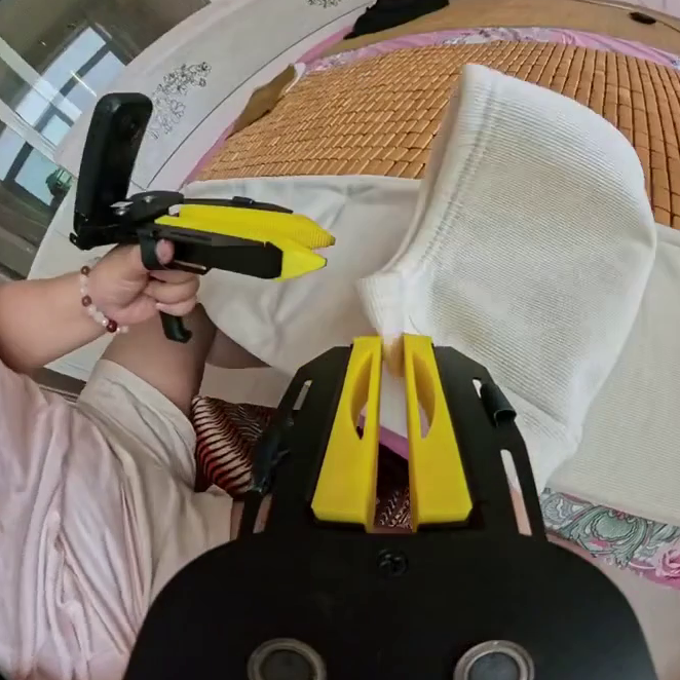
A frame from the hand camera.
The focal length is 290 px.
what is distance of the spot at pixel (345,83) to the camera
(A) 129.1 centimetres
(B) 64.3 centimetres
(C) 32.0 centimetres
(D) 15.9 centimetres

(B)

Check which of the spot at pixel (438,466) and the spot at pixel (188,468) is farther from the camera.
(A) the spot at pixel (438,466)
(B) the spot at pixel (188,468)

(B)

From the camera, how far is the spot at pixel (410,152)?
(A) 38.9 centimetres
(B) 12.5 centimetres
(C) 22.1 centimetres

(A)

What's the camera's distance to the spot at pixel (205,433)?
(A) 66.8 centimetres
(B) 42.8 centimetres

(B)

